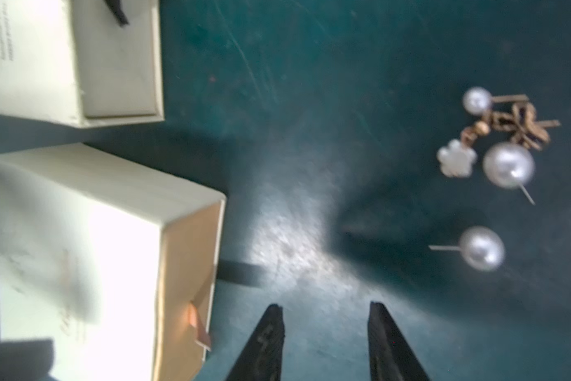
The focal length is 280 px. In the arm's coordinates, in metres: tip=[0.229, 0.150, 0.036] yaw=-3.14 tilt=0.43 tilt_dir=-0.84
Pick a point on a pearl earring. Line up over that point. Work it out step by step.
Pearl earring: at (480, 245)
Going straight down, the gripper lands at: (334, 280)
Error right in the image ≈ 0.054 m
Error up in the image ≈ 0.025 m
Image right, in the arm's axes = (cos(yaw), sin(yaw)) = (cos(-3.14), sin(-3.14)) = (-1.000, -0.002)
Image up, in the arm's axes = (-sin(yaw), cos(yaw)) = (0.002, -1.000)
Move = error right * image right + error up * image up = 0.054 * (-1.000, -0.002) + 0.025 * (0.002, -1.000) = (-0.054, -0.025) m
New position = tip + move = (0.229, 0.150) + (-0.054, -0.025) = (0.175, 0.125) m
Distance to move = sqrt((-0.054)^2 + (-0.025)^2) = 0.060 m
Lined up before moving (within 0.02 m)? 0.060 >= 0.02, so no
